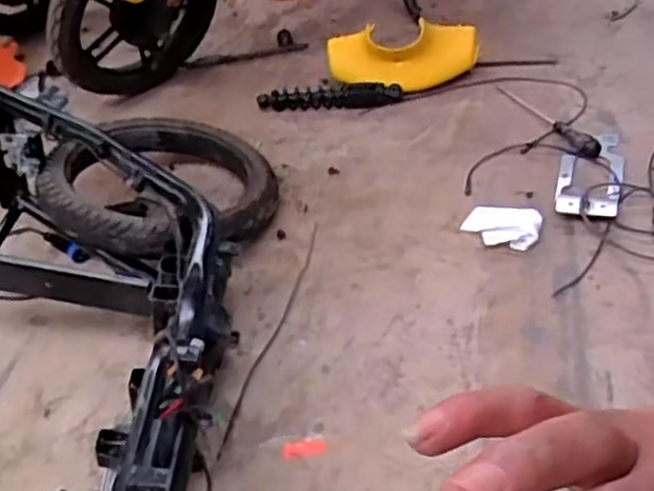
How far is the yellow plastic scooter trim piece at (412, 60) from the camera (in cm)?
146.2
